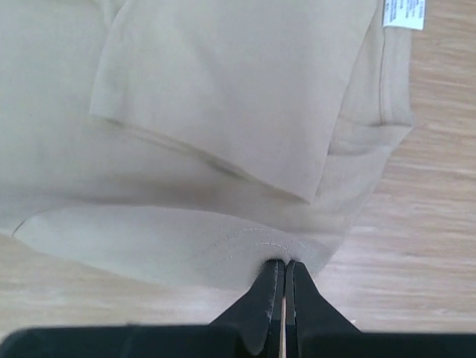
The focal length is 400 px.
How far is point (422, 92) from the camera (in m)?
0.321
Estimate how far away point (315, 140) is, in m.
0.312
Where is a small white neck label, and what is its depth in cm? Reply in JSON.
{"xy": [404, 1], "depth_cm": 30.5}
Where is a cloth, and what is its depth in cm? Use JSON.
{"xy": [146, 146], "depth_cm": 29.4}
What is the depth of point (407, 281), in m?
0.340
